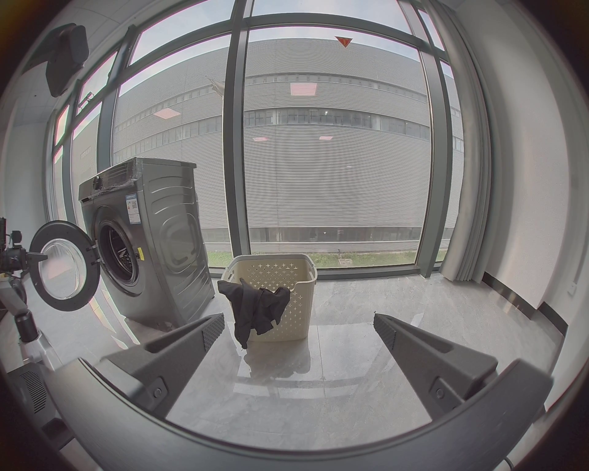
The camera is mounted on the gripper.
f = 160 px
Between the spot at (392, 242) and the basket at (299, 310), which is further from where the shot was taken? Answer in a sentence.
Between the basket at (299, 310) and the spot at (392, 242), the one lying at greater depth is the spot at (392, 242).

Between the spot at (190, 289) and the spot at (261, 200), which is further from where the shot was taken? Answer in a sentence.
Between the spot at (261, 200) and the spot at (190, 289), the one lying at greater depth is the spot at (261, 200).

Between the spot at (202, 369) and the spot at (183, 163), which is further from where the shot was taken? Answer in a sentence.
Between the spot at (183, 163) and the spot at (202, 369), the one lying at greater depth is the spot at (183, 163).

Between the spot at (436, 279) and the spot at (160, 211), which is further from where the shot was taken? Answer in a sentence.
Between the spot at (160, 211) and the spot at (436, 279), the one lying at greater depth is the spot at (436, 279).

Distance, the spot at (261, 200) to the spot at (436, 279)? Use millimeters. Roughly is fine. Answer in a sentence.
The direct distance between the spot at (261, 200) and the spot at (436, 279) works out to 1567 mm.

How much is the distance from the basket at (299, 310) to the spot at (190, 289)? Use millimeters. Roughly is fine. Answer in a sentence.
Between the basket at (299, 310) and the spot at (190, 289), the distance is 569 mm.

